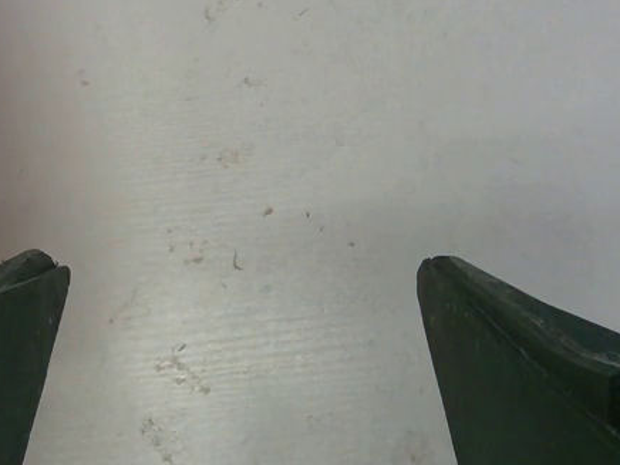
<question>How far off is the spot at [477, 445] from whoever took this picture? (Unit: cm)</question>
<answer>It's about 12.2 cm away.</answer>
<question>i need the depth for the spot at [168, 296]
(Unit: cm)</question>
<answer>The depth is 28.6 cm.</answer>
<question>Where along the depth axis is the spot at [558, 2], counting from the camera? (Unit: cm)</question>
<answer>Its depth is about 31.3 cm.</answer>
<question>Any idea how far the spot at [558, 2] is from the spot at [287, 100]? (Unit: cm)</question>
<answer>Just about 14.4 cm.</answer>
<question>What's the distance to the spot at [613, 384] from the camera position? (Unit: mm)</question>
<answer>Its depth is about 78 mm.</answer>
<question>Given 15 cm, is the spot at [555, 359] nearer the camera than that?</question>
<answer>yes</answer>
